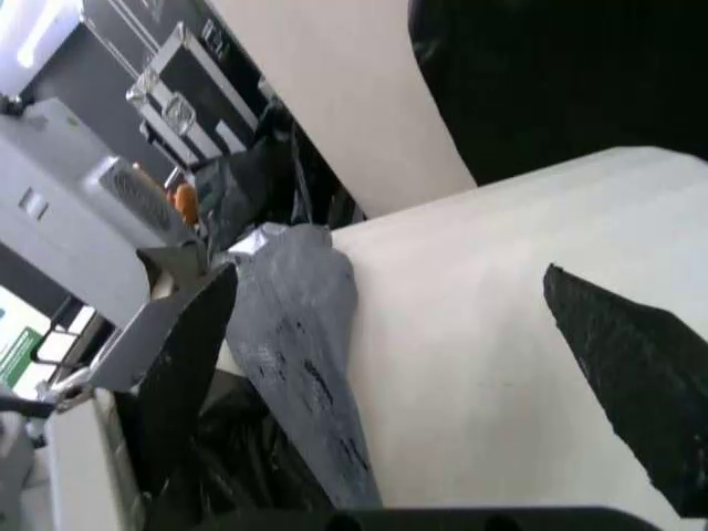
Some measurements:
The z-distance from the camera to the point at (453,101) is 42.3 centimetres.
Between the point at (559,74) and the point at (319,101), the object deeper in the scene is the point at (319,101).
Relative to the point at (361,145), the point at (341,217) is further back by 18.7 centimetres.
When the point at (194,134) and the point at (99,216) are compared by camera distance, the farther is the point at (99,216).
